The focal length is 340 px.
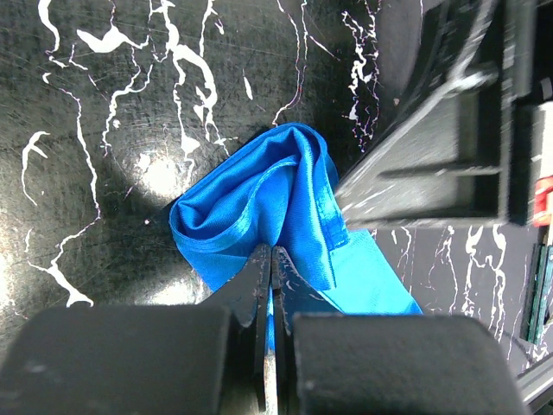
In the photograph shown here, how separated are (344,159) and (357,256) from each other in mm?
58

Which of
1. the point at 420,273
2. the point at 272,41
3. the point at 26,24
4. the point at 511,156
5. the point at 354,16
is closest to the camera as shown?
the point at 26,24

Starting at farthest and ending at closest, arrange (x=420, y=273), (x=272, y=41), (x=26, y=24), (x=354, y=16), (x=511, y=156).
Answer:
(x=420, y=273), (x=354, y=16), (x=272, y=41), (x=511, y=156), (x=26, y=24)

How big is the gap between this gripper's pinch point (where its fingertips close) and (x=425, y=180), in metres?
0.076

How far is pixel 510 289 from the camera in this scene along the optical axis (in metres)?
0.334

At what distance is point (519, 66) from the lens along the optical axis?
128 mm

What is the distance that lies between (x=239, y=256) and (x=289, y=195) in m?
0.034

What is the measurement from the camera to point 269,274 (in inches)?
4.28

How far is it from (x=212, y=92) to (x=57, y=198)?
0.078 meters

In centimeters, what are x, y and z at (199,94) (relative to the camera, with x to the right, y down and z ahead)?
(-3.5, -5.2, 14.9)

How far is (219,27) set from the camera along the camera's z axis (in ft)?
0.487

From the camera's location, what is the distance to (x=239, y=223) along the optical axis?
0.141m

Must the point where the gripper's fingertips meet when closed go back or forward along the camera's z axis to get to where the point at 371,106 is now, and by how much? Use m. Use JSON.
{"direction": "forward", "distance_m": 0.051}

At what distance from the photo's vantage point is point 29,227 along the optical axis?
12.7 cm

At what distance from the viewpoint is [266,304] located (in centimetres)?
8.6

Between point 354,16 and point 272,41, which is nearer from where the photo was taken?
point 272,41

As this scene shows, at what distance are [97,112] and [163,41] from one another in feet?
0.131

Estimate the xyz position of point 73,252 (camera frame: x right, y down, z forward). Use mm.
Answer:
(-83, 17, 135)

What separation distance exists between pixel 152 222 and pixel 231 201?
0.120ft

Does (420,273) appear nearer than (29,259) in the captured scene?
No

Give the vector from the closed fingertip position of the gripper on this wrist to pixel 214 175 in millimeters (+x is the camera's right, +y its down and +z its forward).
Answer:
(-27, -35, 7)

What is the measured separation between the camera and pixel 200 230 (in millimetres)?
146

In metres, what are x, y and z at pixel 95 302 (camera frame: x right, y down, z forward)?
(-0.078, 0.039, 0.143)

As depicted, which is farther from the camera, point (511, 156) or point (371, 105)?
point (371, 105)

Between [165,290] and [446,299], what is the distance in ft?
0.757

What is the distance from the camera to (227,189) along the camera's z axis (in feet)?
0.508

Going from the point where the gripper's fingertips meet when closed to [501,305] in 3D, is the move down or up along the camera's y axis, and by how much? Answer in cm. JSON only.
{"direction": "down", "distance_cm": 7.5}
